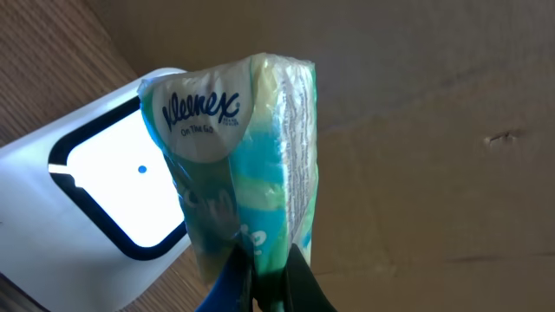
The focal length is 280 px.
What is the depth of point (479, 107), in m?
0.165
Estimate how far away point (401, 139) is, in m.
0.193
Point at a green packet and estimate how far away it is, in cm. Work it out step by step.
Position in the image: (230, 113)
Opposite edges: (222, 65), (274, 290)
Size in the image = √((274 − 222)² + (290 − 65)²) = 231 px
True size ≈ 5.6 cm
Depth = focal length × true size ÷ size in the image = 280 × 5.6 ÷ 231 = 6.8 cm
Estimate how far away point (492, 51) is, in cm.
15.1
